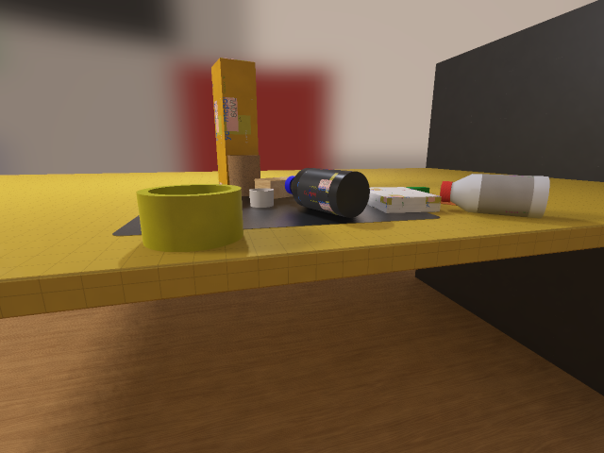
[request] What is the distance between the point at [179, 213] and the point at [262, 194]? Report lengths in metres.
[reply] 0.212 m.
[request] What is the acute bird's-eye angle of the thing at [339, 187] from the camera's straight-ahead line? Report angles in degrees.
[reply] 35 deg.
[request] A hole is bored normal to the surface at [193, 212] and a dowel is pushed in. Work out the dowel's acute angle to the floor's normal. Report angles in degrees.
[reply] 90 deg.
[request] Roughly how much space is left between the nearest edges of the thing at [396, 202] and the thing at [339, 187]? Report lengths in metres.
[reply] 0.029 m.
